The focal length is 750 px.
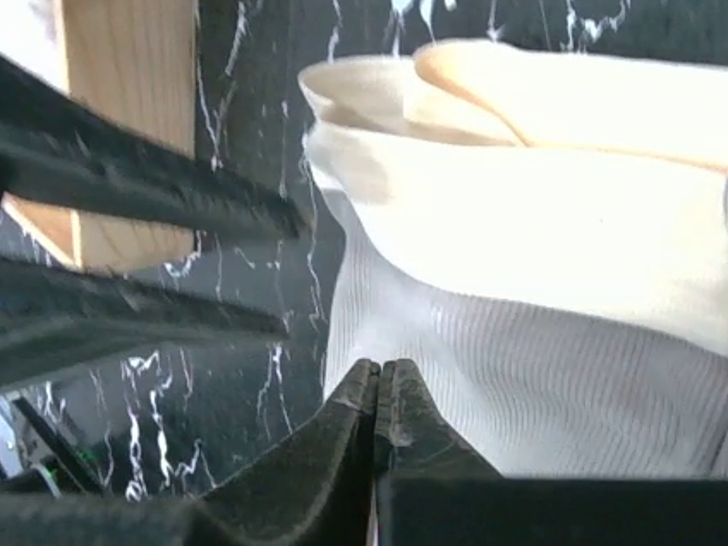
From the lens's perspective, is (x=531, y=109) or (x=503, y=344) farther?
(x=503, y=344)

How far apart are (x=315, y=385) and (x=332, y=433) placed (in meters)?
0.186

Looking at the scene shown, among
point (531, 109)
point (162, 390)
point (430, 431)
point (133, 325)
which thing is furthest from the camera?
point (162, 390)

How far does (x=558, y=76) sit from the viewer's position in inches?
6.61

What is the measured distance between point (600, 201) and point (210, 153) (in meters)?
0.181

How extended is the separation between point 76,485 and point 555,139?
1.549 ft

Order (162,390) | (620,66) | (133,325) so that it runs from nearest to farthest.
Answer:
(133,325) → (620,66) → (162,390)

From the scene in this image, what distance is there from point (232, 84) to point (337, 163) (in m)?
0.091

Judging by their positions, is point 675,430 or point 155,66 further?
point 155,66

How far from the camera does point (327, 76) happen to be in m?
0.209

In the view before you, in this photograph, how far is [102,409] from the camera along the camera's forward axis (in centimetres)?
47.0

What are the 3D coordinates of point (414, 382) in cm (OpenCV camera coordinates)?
(0.9, 1.9, 12.7)

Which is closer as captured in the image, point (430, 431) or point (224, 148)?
point (430, 431)

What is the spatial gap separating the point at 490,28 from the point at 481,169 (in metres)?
0.036

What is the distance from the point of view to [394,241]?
208 mm

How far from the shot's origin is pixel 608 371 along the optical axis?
0.176 meters

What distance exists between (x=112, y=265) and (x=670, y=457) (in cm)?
22.6

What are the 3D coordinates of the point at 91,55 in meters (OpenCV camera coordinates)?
(-0.093, -0.075, 0.265)

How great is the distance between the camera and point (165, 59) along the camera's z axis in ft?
0.932

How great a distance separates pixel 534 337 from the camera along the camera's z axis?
0.624 ft

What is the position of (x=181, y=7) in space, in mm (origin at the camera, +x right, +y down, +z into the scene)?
(-66, -97, 280)

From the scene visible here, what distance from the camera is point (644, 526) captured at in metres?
0.032

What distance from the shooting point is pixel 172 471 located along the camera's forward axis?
0.410 metres
